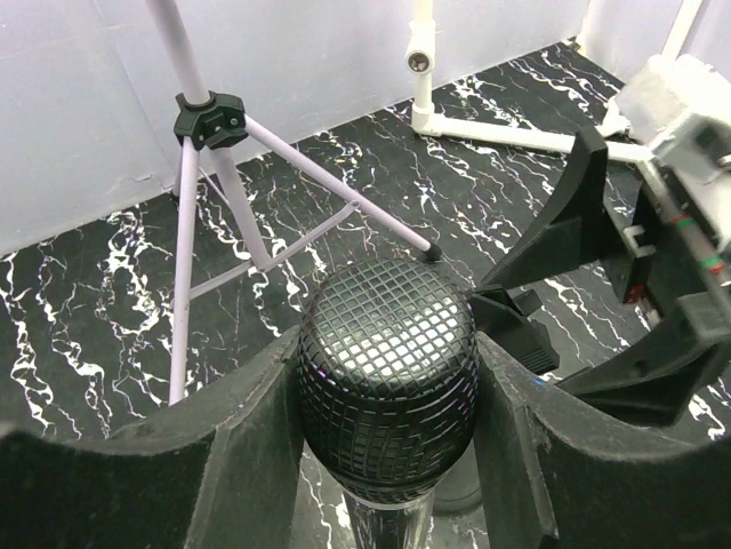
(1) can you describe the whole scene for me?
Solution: a pair of dark gripper fingers is holding a rounded black object covered in mesh, above a black floor with white veins. behind it there's a pale tripod stand and a white pipe frame near a light wall. another black, claw-like device reaches in from the right.
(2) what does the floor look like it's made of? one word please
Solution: marble
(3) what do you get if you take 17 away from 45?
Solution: it's 28
(4) Which is the far one, the spot at (208, 460) or the spot at (306, 273)?
Solution: That's the spot at (306, 273).
(5) distance camera the microphone located at (387, 360)
Solution: Its depth is about 10.5 cm.
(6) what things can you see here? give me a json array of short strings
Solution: ["black mesh-covered rounded object", "gripper fingers", "tripod stand", "white pipe frame", "black robotic gripper-like device", "marble-patterned floor", "pale wall"]
